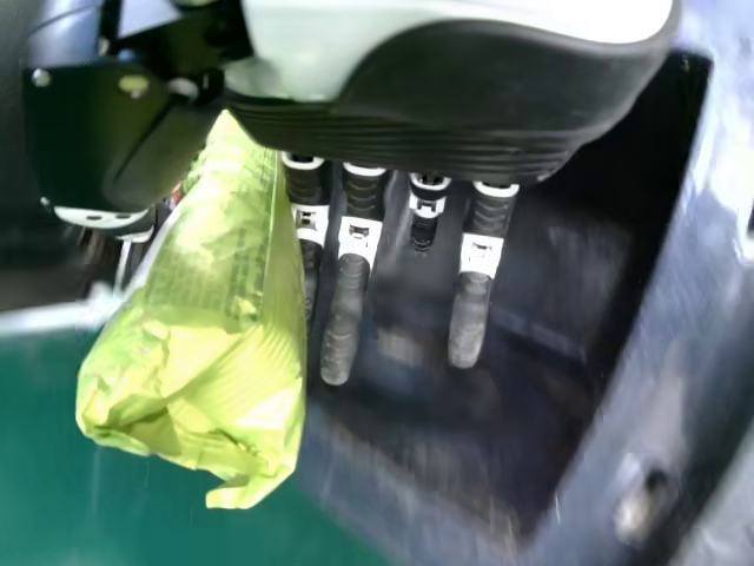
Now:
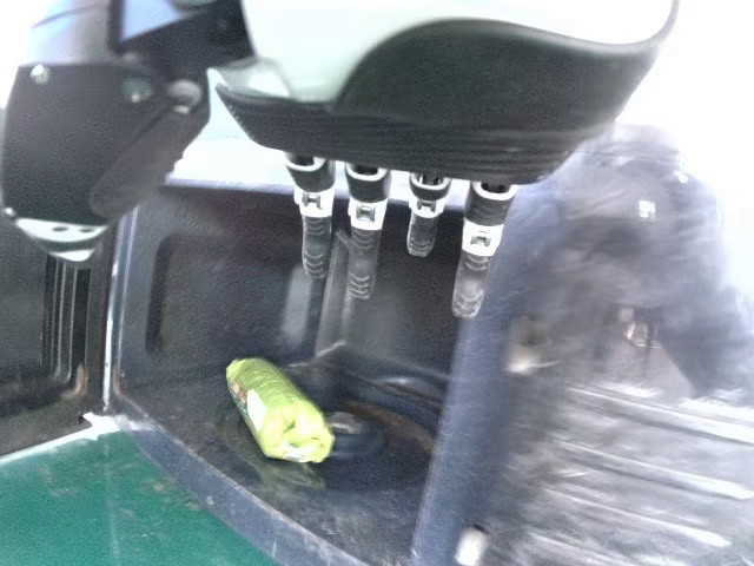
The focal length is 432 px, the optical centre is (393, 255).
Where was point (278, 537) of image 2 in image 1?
[335, 473]
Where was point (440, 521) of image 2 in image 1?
[606, 461]
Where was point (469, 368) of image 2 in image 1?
[690, 245]
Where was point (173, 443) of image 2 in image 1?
hidden
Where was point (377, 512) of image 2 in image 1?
[461, 453]
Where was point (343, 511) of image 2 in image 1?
[421, 446]
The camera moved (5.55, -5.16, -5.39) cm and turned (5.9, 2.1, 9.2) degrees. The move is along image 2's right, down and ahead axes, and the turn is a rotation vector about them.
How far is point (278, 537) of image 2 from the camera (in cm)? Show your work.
Match in image 1: (335, 473)
Lens distortion: too large to triangulate
Depth ≈ 22.5 cm
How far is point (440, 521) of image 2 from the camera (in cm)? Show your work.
Match in image 1: (606, 461)
Lens distortion: too large to triangulate
Depth ≈ 17.0 cm
